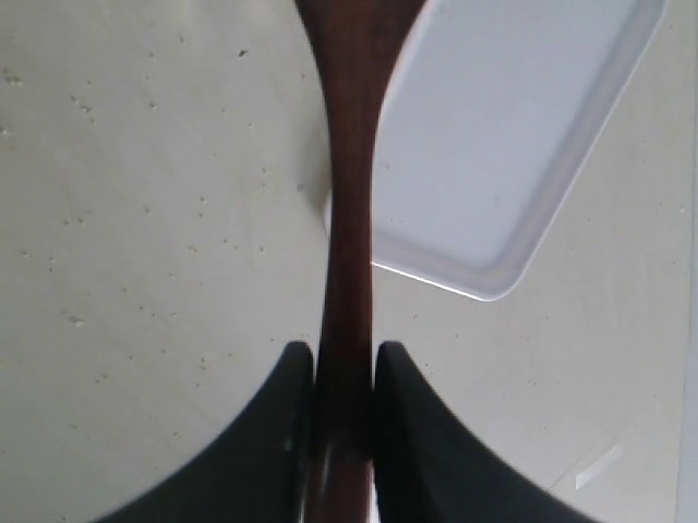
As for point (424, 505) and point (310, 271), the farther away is point (310, 271).
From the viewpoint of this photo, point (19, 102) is 0.212 m away.
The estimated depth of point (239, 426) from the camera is 0.082 m.
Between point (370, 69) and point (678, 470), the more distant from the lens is point (678, 470).
